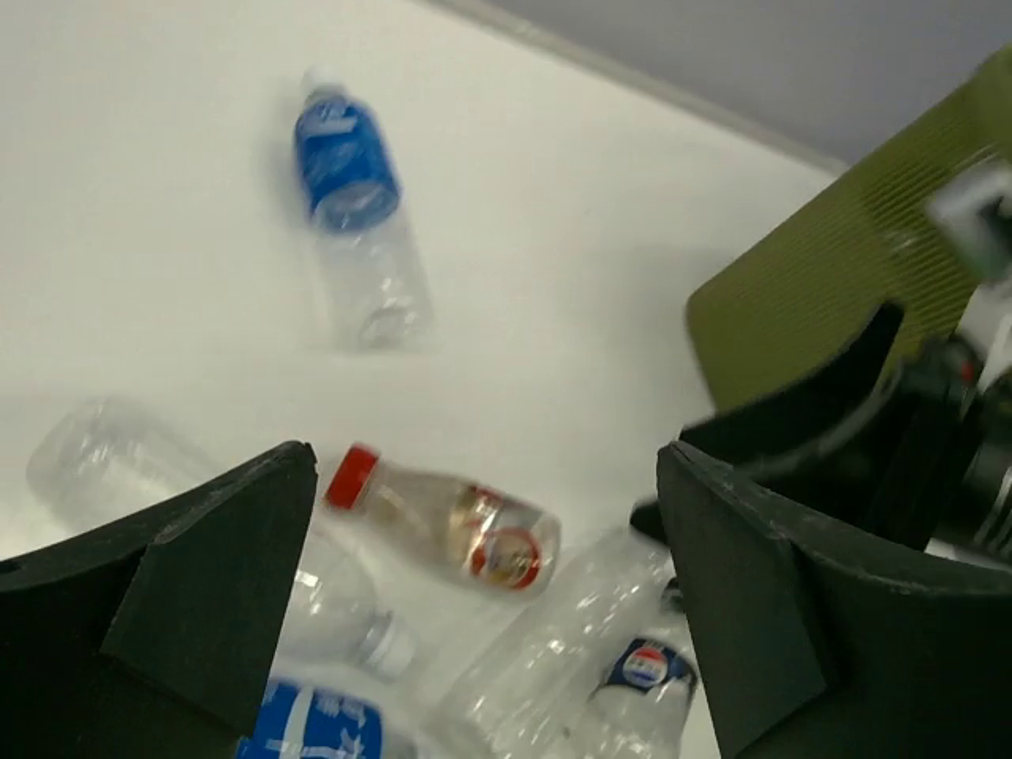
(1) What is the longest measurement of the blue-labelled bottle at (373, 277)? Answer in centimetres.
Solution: Around 20.2 cm, longest side.
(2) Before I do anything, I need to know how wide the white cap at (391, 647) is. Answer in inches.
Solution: Probably around 1.1 in.
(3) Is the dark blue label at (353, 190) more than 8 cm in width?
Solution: no
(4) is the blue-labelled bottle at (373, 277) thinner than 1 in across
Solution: no
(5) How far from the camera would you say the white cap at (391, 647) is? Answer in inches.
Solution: It's roughly 13.1 in from the lens.
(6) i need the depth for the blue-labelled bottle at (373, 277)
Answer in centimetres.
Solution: About 45.7 cm.
